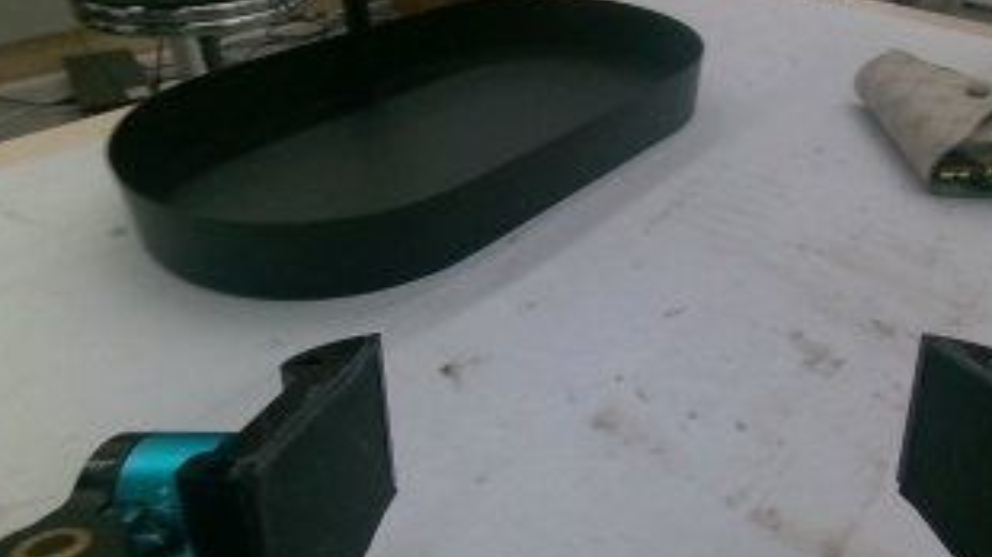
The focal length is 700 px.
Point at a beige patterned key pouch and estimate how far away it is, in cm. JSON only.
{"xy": [974, 152], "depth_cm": 29.9}
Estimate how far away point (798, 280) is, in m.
0.256
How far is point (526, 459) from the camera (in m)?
0.186
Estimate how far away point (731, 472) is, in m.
0.185
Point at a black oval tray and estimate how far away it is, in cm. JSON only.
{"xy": [324, 168], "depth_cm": 30.0}
